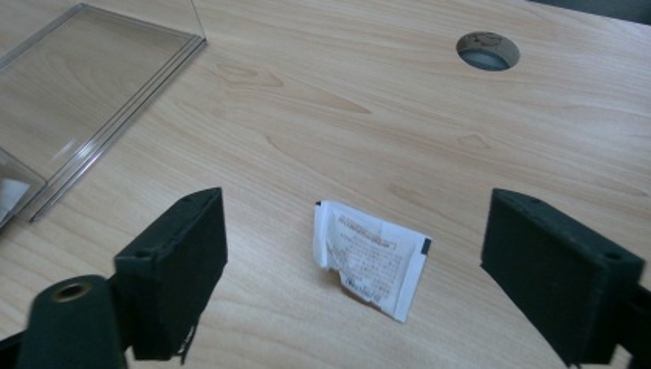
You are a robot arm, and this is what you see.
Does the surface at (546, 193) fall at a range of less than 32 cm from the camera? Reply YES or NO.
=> YES
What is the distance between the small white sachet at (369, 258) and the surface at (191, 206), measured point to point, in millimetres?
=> 108 mm
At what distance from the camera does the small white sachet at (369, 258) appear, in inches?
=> 6.8 in
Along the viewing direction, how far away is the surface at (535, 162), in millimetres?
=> 215 mm
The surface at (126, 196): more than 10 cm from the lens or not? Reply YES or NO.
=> YES
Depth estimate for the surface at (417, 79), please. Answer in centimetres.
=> 25.8 cm
